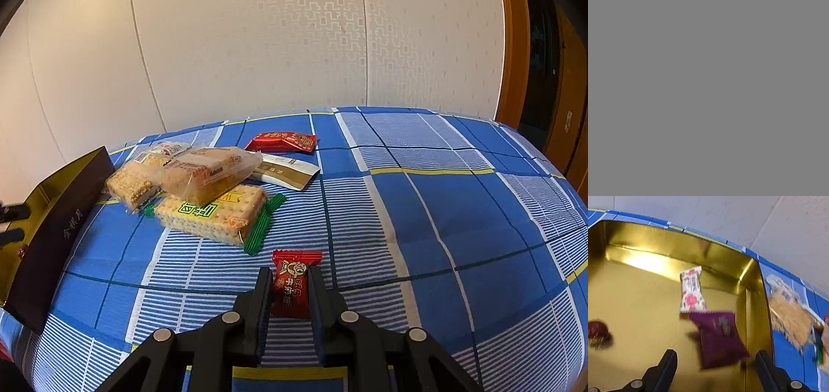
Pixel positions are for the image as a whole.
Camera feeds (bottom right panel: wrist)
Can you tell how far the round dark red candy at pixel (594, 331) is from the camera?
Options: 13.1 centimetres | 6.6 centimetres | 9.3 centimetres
13.1 centimetres
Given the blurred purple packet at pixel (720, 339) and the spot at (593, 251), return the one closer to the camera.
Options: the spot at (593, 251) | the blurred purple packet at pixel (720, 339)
the blurred purple packet at pixel (720, 339)
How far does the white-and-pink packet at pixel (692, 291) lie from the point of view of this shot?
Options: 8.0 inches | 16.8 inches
8.0 inches
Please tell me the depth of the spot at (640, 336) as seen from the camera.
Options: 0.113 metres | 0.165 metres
0.165 metres
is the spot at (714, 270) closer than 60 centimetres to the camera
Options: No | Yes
Yes
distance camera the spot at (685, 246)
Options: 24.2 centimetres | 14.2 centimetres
24.2 centimetres
